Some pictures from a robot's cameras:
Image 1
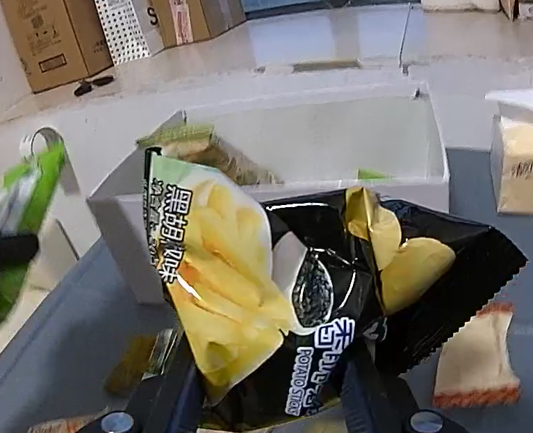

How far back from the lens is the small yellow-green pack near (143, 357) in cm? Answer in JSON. {"answer_cm": 29.2}
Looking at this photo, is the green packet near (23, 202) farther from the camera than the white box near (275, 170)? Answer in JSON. {"answer": false}
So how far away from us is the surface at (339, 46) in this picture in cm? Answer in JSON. {"answer_cm": 58.0}
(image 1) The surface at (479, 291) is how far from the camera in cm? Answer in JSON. {"answer_cm": 9.8}
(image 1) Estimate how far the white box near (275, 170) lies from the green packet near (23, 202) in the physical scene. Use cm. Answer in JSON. {"answer_cm": 32.6}
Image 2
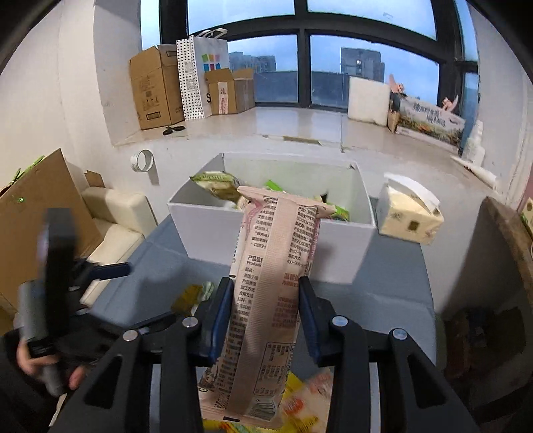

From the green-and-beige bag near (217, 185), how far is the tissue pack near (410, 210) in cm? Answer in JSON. {"answer_cm": 34.5}
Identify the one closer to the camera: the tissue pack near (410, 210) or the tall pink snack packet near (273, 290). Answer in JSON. {"answer": "tall pink snack packet"}
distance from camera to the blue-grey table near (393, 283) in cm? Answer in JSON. {"answer_cm": 28.1}
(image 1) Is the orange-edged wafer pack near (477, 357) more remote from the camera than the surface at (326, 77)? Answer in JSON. {"answer": false}
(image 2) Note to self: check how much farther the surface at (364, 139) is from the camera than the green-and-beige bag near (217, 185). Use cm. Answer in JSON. {"answer_cm": 15.4}
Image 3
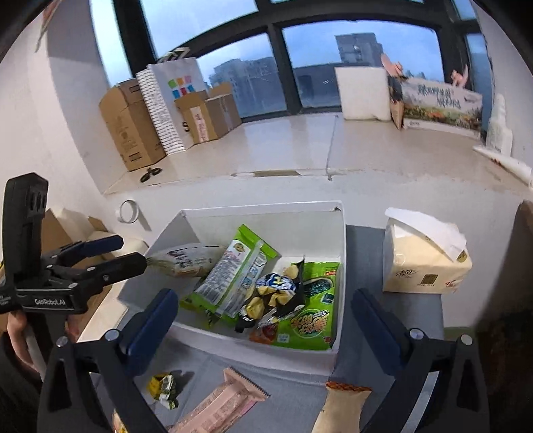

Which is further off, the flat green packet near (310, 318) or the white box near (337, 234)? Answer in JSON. {"answer": "white box"}
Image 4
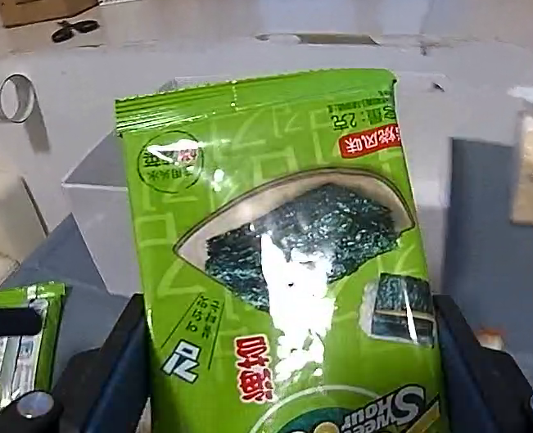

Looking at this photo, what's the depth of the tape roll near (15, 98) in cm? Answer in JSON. {"answer_cm": 75.6}
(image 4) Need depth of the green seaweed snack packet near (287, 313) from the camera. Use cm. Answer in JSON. {"answer_cm": 10.7}
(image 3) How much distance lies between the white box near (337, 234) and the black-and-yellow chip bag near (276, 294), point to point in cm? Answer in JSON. {"answer_cm": 13.3}
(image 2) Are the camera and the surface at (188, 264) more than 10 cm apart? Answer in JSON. {"answer": true}
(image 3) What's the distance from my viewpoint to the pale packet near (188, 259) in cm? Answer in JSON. {"answer_cm": 26.5}
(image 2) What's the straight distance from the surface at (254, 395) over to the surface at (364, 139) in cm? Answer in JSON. {"answer_cm": 57.2}
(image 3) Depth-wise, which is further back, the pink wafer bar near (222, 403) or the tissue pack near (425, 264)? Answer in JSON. {"answer": "tissue pack"}
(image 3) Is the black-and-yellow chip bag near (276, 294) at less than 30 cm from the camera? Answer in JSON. {"answer": true}
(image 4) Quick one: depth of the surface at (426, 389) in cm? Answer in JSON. {"answer_cm": 9.8}
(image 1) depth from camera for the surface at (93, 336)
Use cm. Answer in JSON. {"answer_cm": 36.8}
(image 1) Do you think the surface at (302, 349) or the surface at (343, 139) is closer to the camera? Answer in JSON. {"answer": "surface at (302, 349)"}
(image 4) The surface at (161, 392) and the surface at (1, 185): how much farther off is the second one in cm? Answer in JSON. {"answer_cm": 78.9}
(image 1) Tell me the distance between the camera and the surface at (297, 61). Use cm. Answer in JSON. {"answer_cm": 54.3}
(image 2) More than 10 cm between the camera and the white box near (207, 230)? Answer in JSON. {"answer": true}
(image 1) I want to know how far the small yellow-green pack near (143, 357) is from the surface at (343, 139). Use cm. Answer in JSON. {"answer_cm": 30.5}
